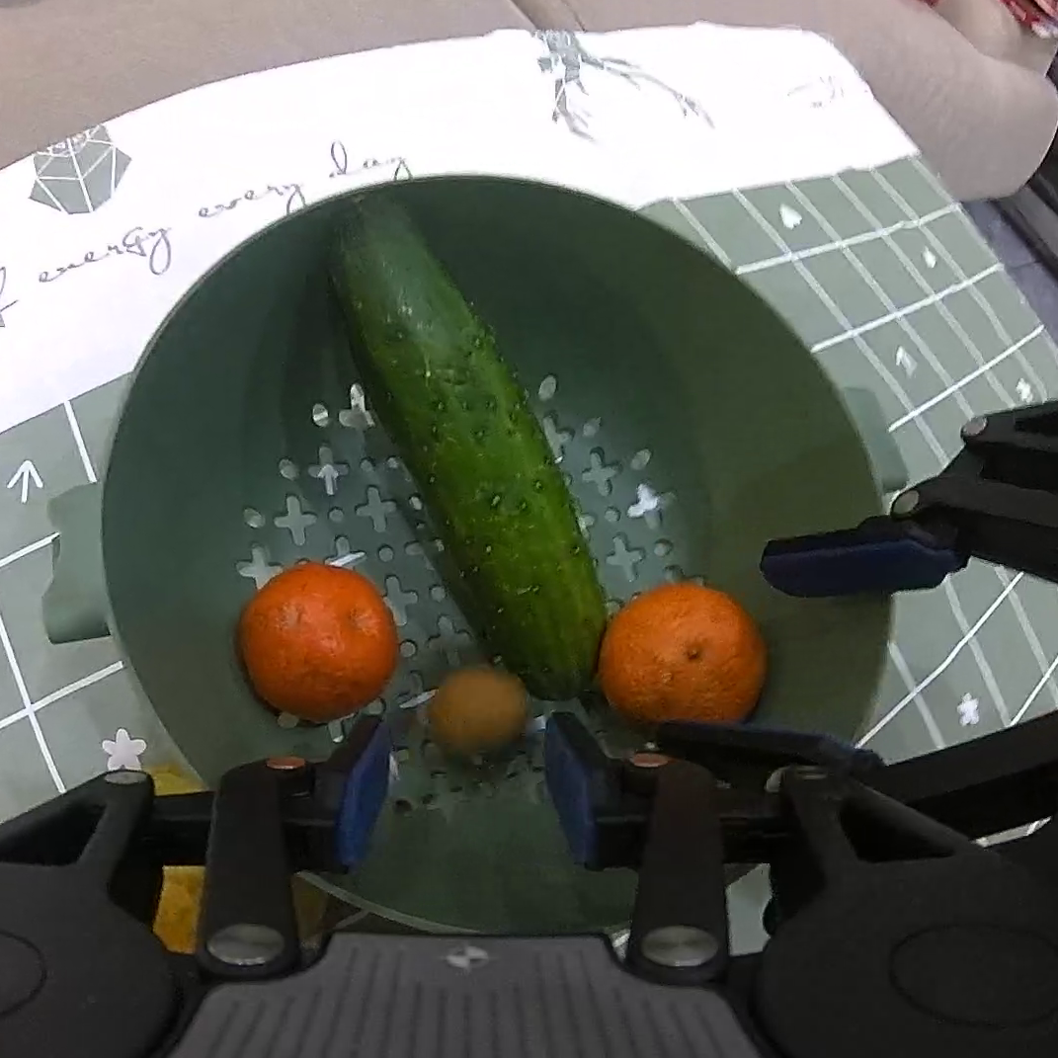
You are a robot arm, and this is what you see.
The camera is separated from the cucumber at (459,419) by 183 millimetres.
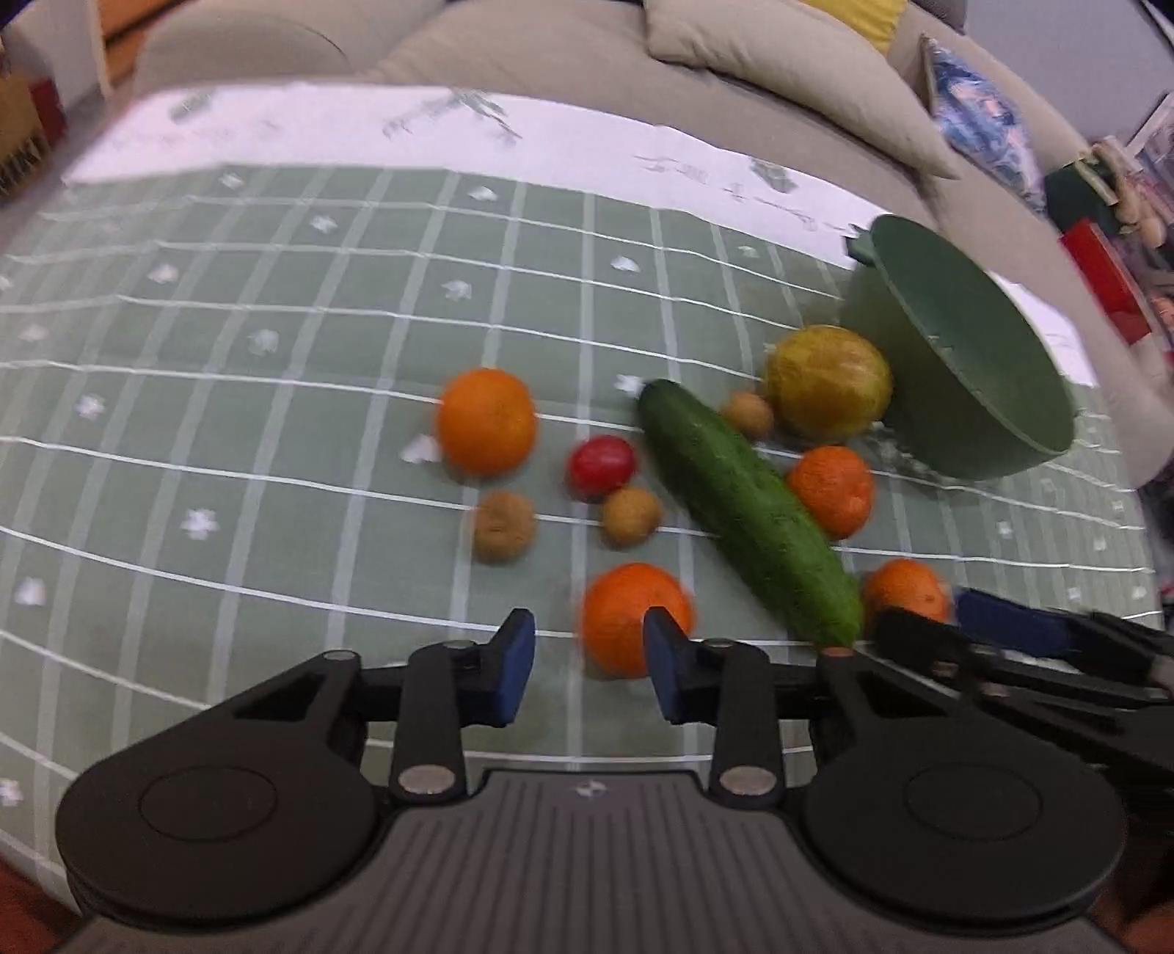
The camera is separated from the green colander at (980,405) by 224 millimetres.
